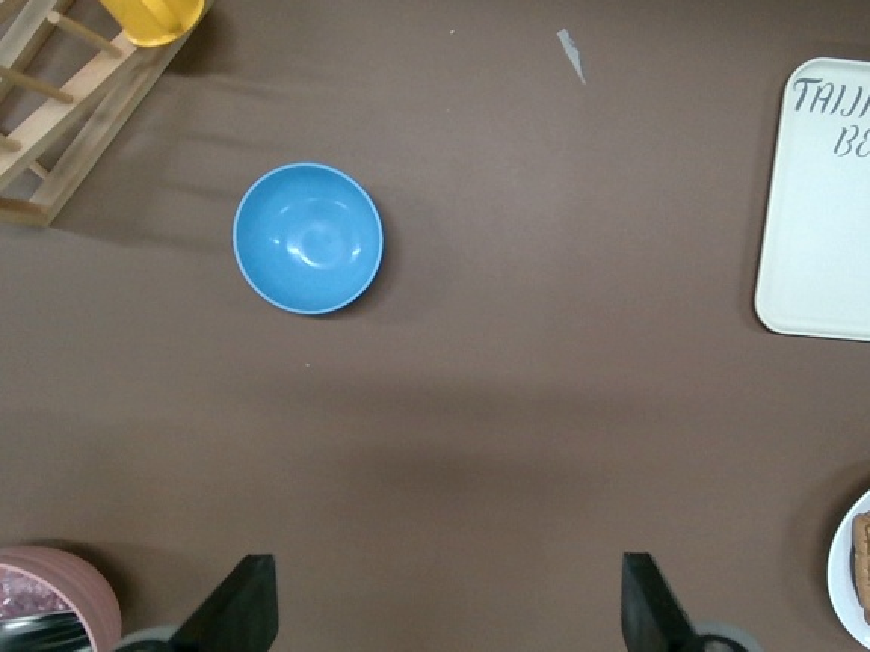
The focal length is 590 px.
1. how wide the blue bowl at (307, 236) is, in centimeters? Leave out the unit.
13.6
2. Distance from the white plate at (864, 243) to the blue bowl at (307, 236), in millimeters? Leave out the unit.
552
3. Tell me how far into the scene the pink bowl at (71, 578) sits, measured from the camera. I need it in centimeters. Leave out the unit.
55.0
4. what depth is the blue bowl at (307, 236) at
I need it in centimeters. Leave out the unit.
56.3
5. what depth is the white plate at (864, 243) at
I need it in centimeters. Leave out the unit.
58.2
